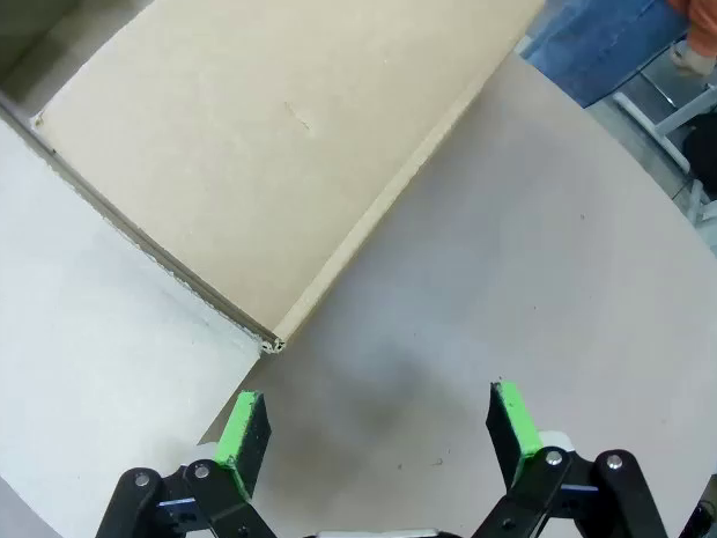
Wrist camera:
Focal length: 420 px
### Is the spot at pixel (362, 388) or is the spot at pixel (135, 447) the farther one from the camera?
The spot at pixel (362, 388)

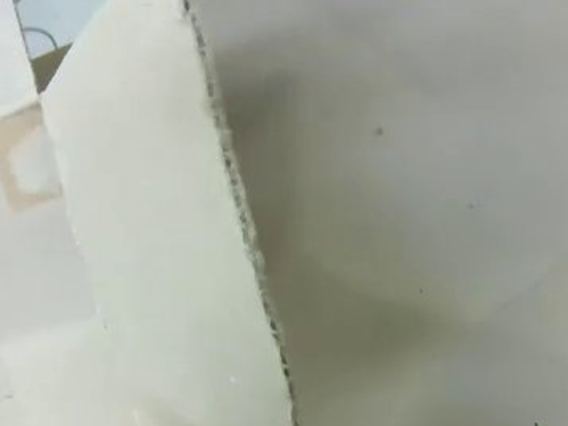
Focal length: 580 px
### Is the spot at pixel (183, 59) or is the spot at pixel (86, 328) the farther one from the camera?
The spot at pixel (86, 328)

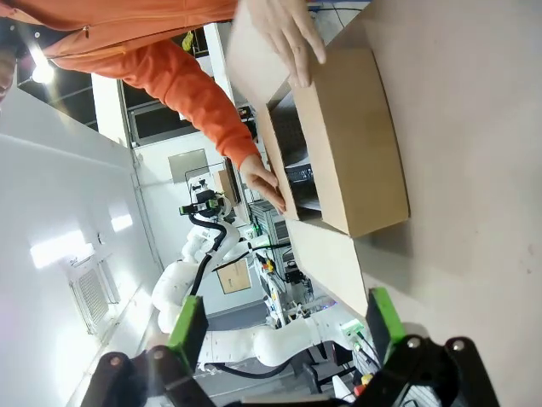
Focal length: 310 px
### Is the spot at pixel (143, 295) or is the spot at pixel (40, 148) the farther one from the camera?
The spot at pixel (143, 295)

